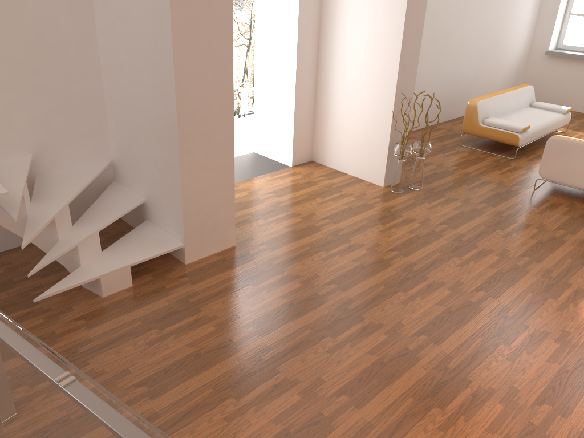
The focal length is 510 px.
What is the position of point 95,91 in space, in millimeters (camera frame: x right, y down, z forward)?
(-1628, -1056, 4190)

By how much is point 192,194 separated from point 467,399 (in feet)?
7.68

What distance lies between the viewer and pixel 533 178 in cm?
612

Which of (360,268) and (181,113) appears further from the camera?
(360,268)

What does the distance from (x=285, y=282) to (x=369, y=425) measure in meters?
1.42

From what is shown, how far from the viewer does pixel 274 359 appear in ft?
10.2

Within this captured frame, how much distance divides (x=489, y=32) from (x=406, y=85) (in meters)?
4.11

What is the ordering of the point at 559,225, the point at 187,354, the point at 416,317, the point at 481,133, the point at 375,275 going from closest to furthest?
the point at 187,354 < the point at 416,317 < the point at 375,275 < the point at 559,225 < the point at 481,133

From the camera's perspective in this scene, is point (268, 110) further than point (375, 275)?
Yes

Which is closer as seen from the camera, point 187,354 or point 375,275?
point 187,354

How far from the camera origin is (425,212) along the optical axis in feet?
16.8

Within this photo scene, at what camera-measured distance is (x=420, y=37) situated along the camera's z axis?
17.1 feet

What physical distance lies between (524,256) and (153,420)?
3313mm

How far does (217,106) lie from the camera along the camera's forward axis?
3.72 metres

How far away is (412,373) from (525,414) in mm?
635

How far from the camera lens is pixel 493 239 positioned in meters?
4.64

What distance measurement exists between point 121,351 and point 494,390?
7.32 ft

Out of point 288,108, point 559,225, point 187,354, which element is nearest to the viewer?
point 187,354

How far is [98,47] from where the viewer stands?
4083 mm

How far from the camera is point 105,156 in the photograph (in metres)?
4.45

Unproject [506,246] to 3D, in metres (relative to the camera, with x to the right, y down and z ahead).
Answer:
(1.92, 0.25, 4.53)

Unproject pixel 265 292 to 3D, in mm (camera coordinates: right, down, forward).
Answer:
(-196, 541, 3733)

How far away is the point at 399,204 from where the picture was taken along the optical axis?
528 cm
